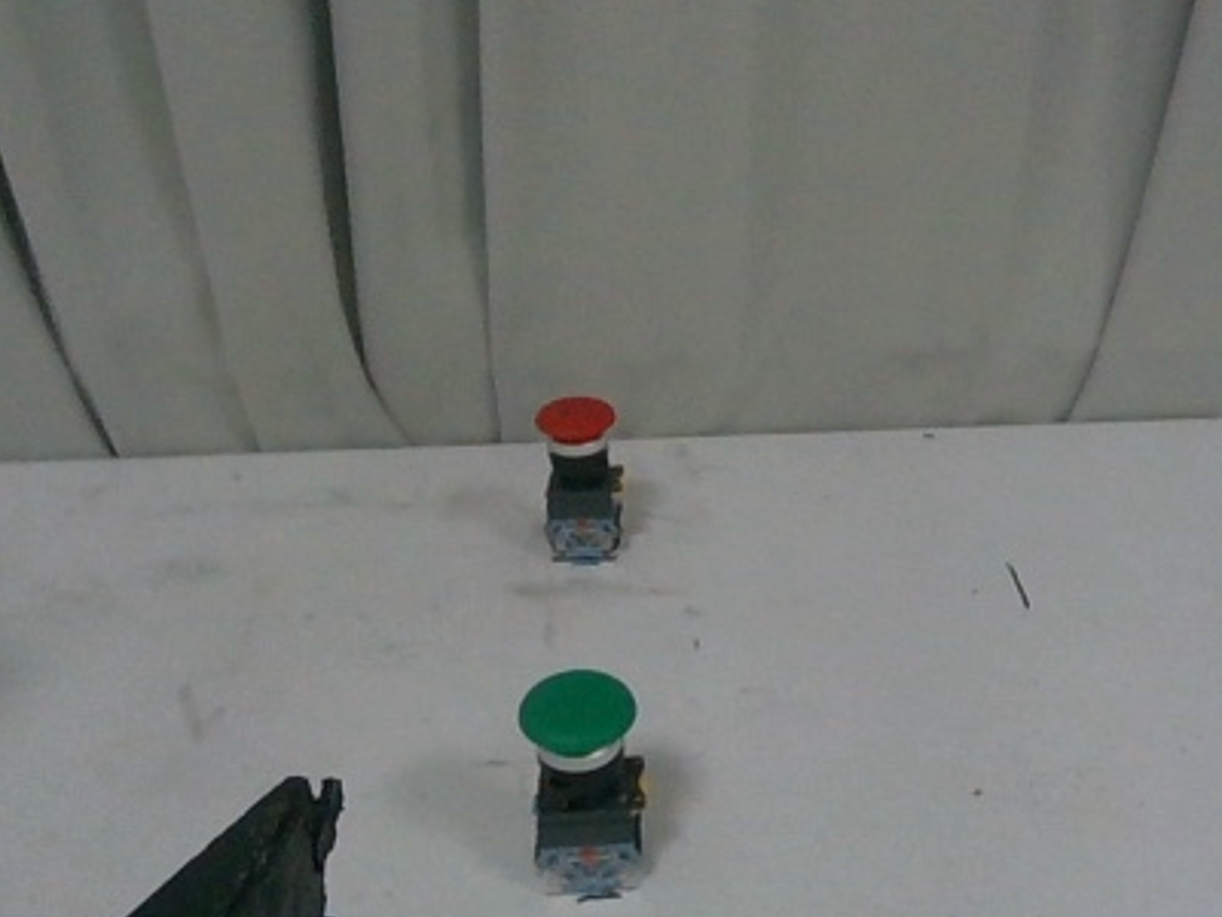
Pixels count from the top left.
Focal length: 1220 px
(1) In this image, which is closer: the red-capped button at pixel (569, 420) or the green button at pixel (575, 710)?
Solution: The green button
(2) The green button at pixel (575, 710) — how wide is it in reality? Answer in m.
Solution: Roughly 0.04 metres
